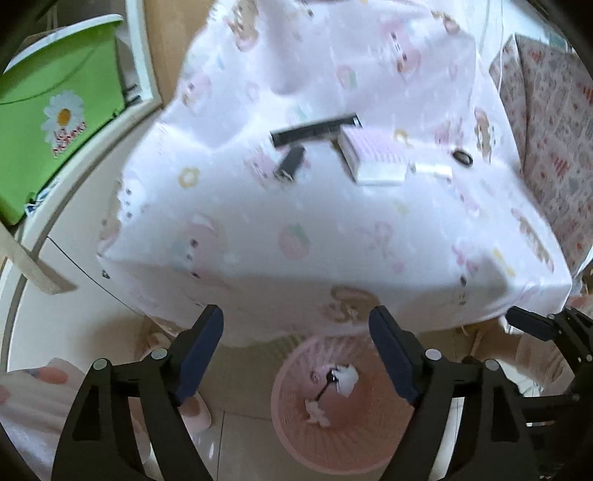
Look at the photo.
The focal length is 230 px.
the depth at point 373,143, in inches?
The depth is 7.6 inches.
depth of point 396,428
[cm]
Its depth is about 25.9 centimeters.
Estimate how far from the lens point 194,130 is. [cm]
I'd say 21.3 centimeters.
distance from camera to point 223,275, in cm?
14.6 centimeters.
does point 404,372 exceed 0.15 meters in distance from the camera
no
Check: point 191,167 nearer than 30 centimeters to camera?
yes
